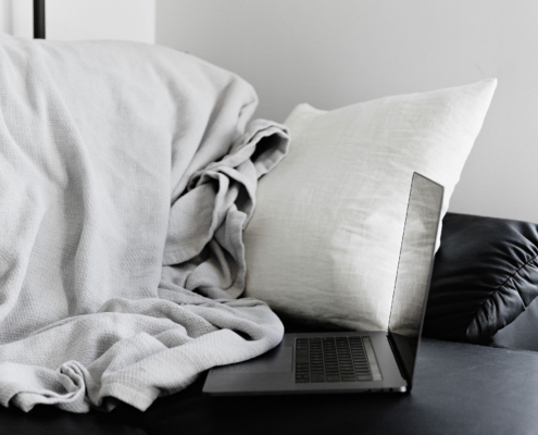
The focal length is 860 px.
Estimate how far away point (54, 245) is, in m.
1.14
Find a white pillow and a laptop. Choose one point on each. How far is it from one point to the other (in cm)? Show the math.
White pillow: at (353, 201), depth ≈ 116.6 cm
Laptop: at (353, 347), depth ≈ 102.1 cm
Offset in the image plane ≈ 17.6 cm
Depth offset = 116.6 - 102.1 = 14.5 cm
Distance = sqrt(offset in the image plane^2 + depth offset^2) = sqrt(17.6^2 + 14.5^2) = 22.8 cm
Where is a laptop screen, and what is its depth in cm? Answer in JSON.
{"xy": [415, 269], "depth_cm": 97.5}
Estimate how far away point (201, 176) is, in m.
1.29
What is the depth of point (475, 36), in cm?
144.6
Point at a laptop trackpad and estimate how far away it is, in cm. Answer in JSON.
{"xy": [264, 362], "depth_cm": 99.8}
